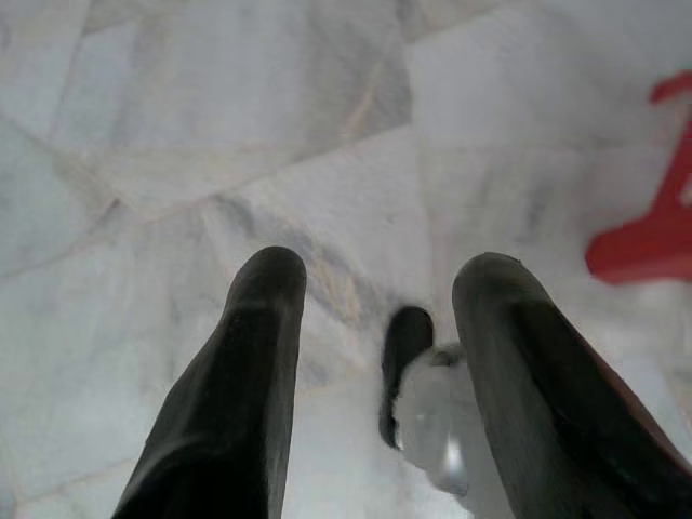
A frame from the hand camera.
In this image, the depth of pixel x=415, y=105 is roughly 68.2 centimeters.
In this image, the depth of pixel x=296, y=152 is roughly 67.6 centimeters.
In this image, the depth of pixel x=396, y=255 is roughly 65.6 centimeters.
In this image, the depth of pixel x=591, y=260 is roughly 64.4 centimeters.
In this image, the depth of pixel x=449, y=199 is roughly 66.5 centimeters.
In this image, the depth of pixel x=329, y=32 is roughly 69.8 centimeters.
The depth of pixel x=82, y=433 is 63.7 centimeters.
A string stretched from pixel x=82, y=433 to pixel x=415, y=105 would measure 69.7 centimeters.
